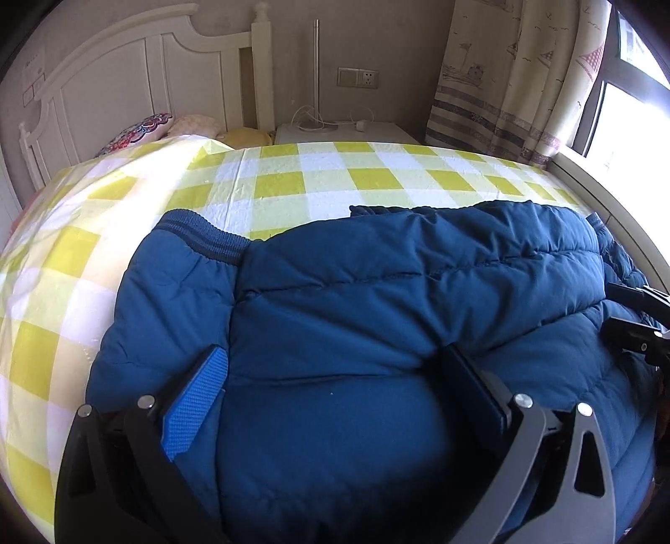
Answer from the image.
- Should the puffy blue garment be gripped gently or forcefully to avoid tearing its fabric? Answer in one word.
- Gently
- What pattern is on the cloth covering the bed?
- Yellow and white checks
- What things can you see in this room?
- I can see a bed with a white headboard, a checked bed cover, pillows, a blue padded garment, a nightstand, a wall socket, a curtain, a window and black gripper jaws.
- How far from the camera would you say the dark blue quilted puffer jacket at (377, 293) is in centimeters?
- Estimated at 13.1 cm.
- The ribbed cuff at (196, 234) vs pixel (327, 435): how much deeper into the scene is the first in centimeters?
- Depth difference is 6.4 cm.
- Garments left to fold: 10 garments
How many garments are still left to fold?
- There are 10 garments left to fold.
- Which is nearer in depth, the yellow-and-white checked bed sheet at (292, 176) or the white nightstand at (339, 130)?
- The yellow-and-white checked bed sheet, it seems.
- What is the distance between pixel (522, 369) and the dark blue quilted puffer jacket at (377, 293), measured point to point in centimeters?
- Close to 8.7 cm.
